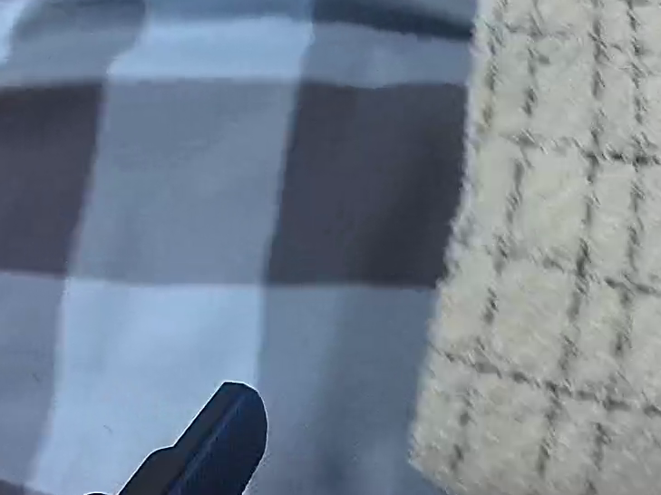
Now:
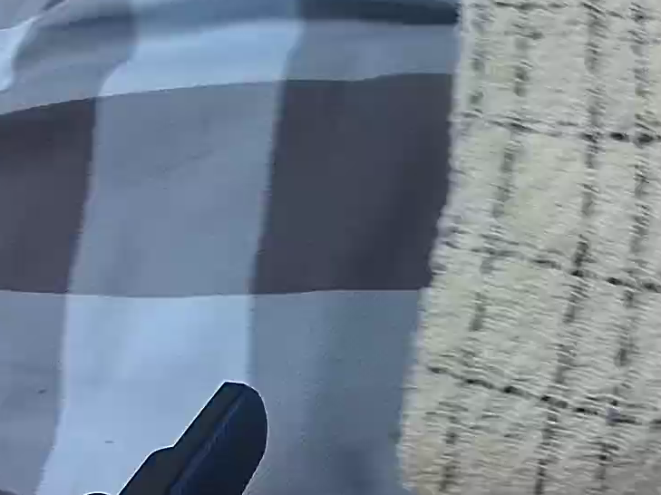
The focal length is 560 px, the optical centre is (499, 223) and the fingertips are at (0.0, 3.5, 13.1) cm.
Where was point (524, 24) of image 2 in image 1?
[534, 48]
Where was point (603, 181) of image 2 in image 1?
[603, 195]
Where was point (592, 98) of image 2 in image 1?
[594, 120]
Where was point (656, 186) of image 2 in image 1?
[649, 202]
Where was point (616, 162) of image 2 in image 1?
[614, 179]
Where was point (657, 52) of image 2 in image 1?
[653, 83]
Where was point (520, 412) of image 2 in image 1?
[526, 397]
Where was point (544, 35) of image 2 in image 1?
[552, 61]
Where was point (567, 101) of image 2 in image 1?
[571, 121]
